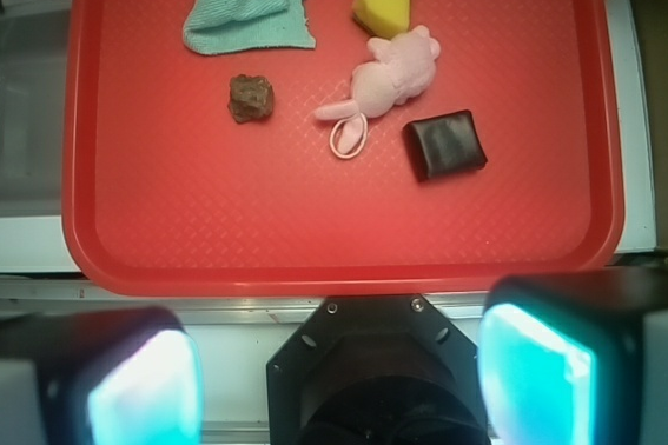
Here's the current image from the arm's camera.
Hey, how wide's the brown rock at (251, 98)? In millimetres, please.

30

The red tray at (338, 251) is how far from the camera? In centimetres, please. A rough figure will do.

28

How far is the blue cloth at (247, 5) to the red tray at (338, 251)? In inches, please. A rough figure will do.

8

